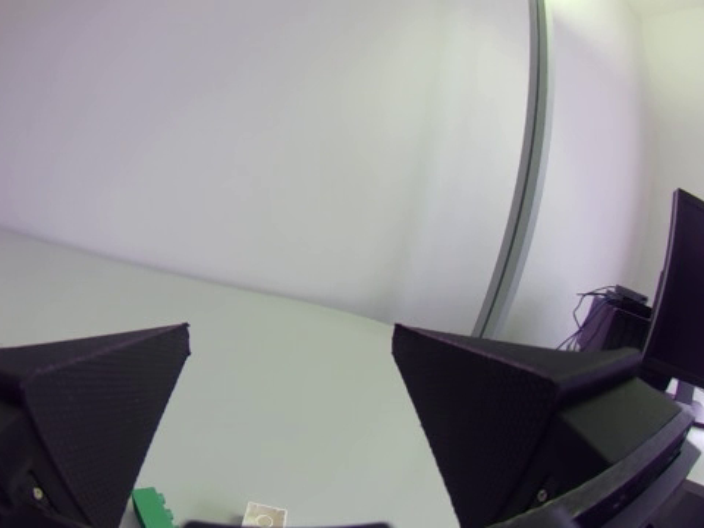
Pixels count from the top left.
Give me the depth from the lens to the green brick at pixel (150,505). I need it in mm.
152

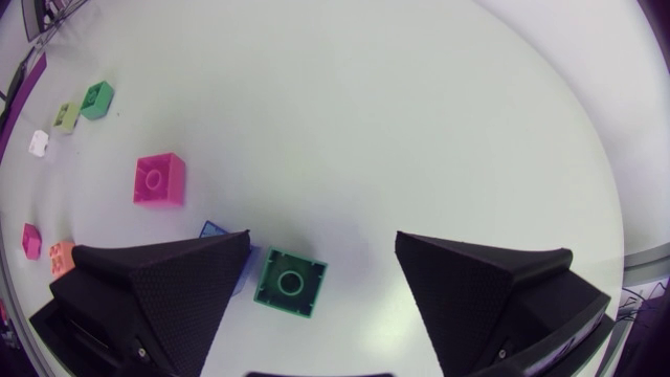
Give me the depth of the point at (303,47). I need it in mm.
184

